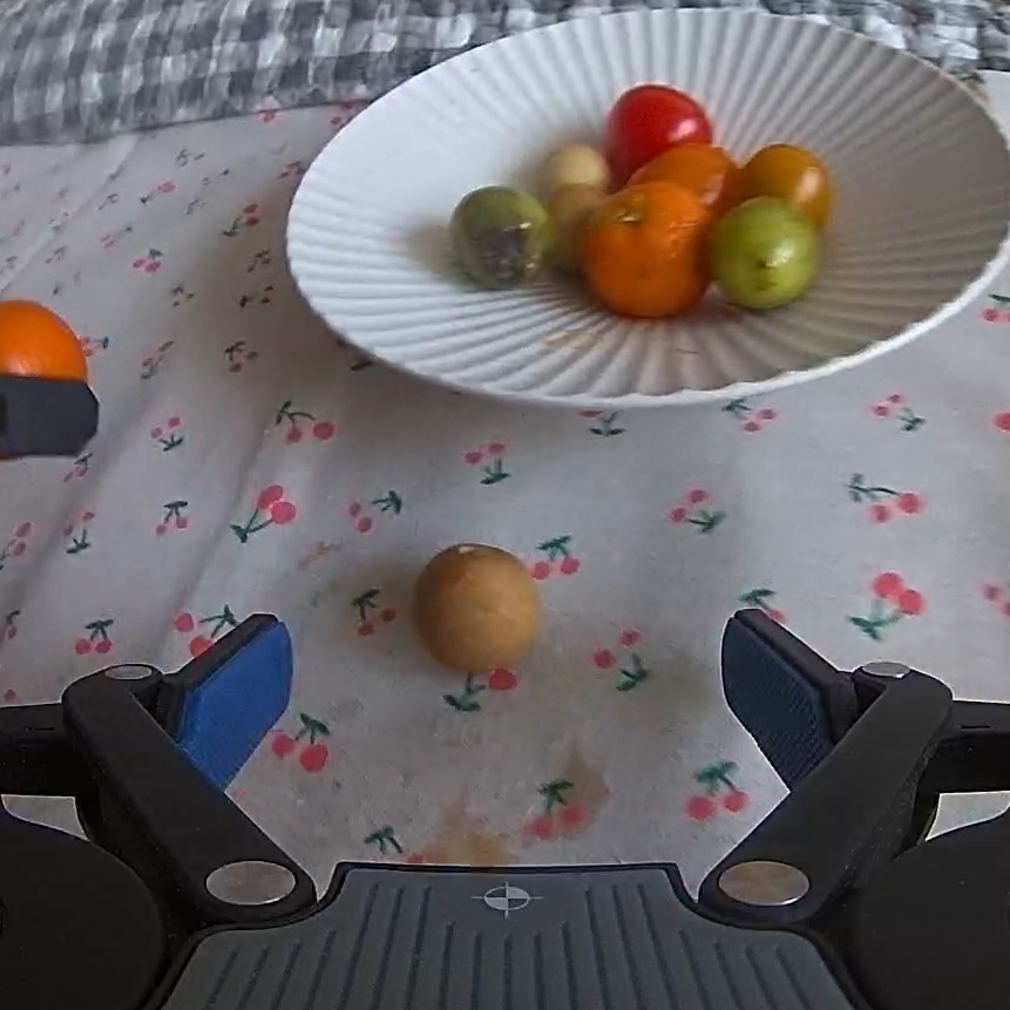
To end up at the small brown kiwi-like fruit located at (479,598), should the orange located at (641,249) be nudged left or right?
Left.
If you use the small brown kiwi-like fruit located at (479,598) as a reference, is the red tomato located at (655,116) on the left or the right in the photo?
Right.
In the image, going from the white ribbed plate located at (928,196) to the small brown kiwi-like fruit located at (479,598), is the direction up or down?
Down.
